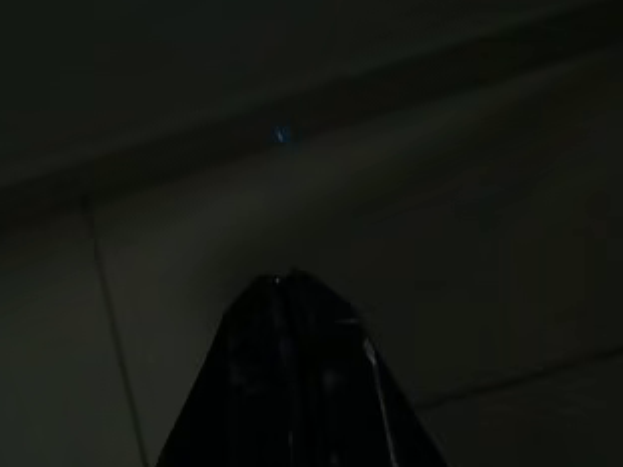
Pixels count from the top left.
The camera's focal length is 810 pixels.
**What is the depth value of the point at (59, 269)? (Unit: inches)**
I'd estimate 31.2 in.

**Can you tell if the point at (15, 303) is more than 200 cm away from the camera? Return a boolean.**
false

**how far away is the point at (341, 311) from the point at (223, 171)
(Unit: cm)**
Looks like 73.6 cm.

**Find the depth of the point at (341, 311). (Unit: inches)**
Somewhere near 3.6 in.

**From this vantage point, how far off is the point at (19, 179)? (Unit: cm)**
Roughly 74.0 cm from the viewpoint.

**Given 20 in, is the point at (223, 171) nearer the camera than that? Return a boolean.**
false

